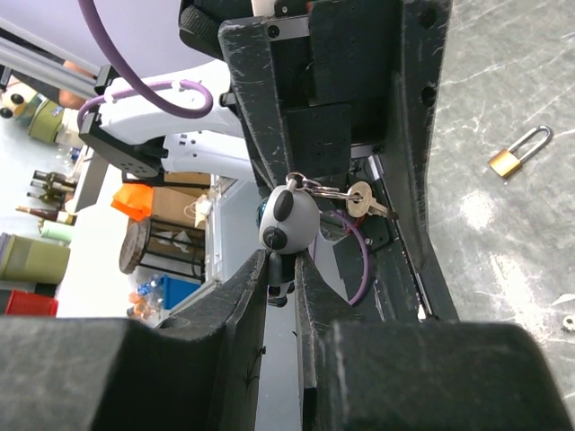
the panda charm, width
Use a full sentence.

The span of the panda charm from edge to edge is 2.2 cm.

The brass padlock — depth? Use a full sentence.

Seen from the camera, the brass padlock lies at a depth of 43.5 cm.

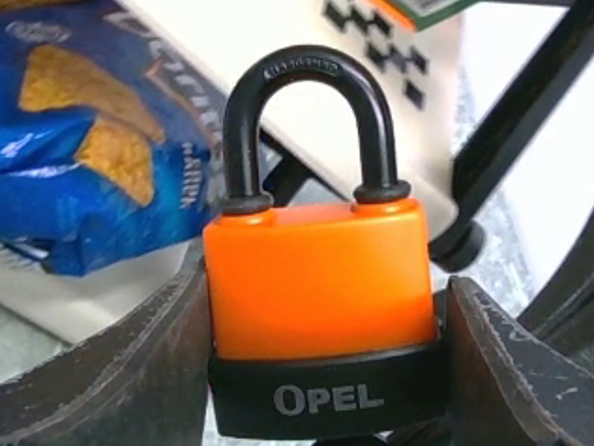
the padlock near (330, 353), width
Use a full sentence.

The span of the padlock near (330, 353) from edge to edge is 4.1 cm.

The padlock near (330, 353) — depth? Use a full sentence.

Seen from the camera, the padlock near (330, 353) lies at a depth of 13.4 cm.

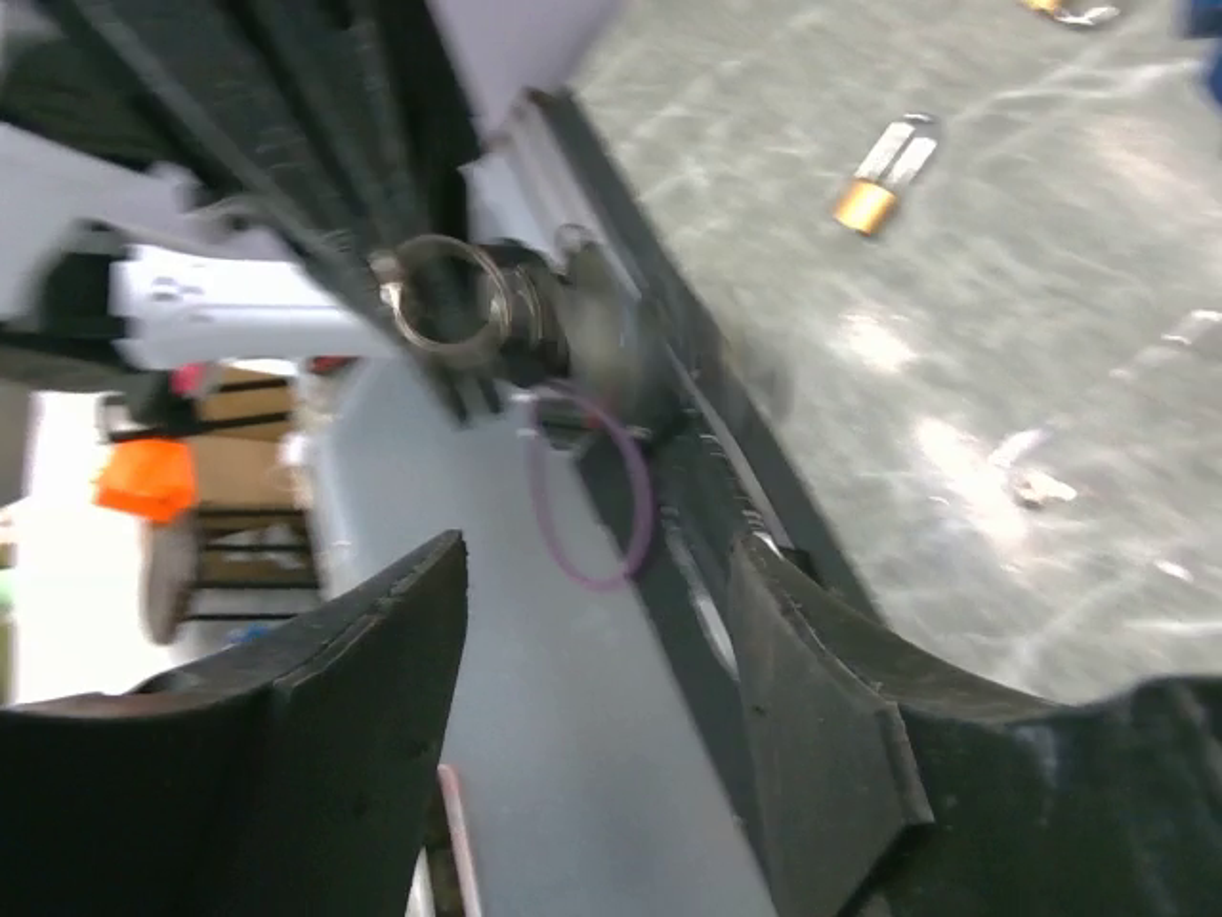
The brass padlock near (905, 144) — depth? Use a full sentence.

Seen from the camera, the brass padlock near (905, 144) lies at a depth of 44.2 cm.

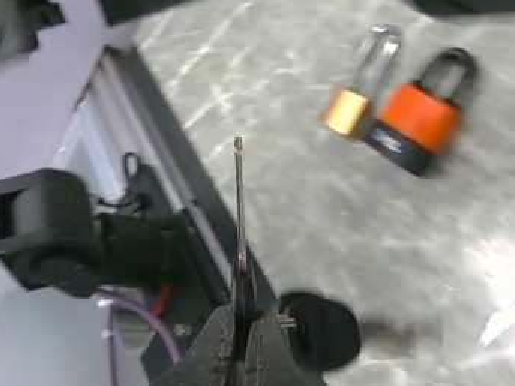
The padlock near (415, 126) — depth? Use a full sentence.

Seen from the camera, the padlock near (415, 126) lies at a depth of 32.9 cm.

